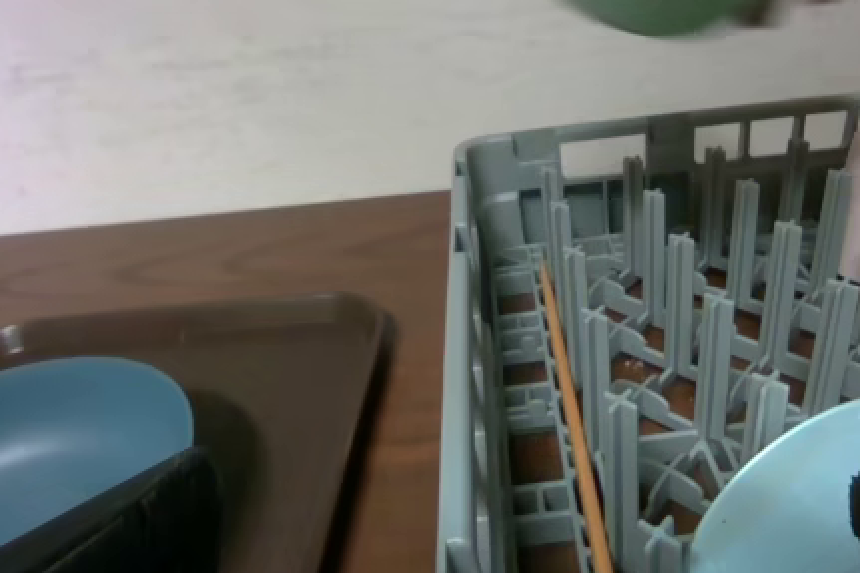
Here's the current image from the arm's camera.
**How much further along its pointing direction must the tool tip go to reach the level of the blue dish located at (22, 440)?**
19.7 cm along the approach axis.

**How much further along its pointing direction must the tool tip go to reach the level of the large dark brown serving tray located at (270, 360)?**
28.7 cm along the approach axis.

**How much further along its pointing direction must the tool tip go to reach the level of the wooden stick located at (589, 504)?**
13.8 cm along the approach axis.

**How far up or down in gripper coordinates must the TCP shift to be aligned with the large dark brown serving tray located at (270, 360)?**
Shift 16.2 cm down.

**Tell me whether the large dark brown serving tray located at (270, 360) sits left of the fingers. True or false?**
True

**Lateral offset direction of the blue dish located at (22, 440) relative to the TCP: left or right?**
Going by the photo, left.

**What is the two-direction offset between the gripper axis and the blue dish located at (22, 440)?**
Move the gripper 27.0 cm left and 15.4 cm down.

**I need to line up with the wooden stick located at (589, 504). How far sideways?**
Around 2.5 cm right.

